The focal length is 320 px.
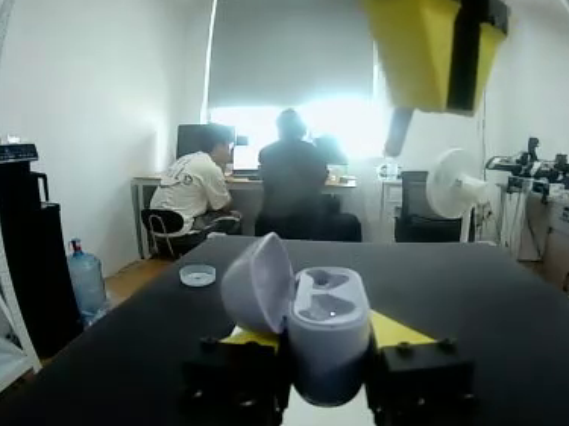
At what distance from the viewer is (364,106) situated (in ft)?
8.361

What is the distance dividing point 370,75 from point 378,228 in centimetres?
133.3

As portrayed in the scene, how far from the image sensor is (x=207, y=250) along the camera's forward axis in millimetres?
649

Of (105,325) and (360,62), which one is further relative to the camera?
(360,62)

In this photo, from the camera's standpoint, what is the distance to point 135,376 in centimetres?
26.0

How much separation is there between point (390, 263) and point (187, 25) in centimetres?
313.6

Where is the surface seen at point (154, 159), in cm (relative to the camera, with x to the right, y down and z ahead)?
(-114.1, -44.0, 258.5)

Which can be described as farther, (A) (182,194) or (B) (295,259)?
(A) (182,194)

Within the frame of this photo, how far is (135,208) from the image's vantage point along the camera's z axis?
2.407m

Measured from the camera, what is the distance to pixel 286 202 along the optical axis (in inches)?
71.64

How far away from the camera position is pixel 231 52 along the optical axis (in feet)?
8.828

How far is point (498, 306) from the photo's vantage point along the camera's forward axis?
14.33 inches

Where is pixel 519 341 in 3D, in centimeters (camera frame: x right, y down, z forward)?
(26.6, 15.8, 27.6)

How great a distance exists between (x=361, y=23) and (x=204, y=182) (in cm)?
197.3

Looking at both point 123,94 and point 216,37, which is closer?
point 123,94

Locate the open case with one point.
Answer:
[328, 314]

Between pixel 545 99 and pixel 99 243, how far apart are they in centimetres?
402.4

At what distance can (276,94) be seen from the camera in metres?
2.677
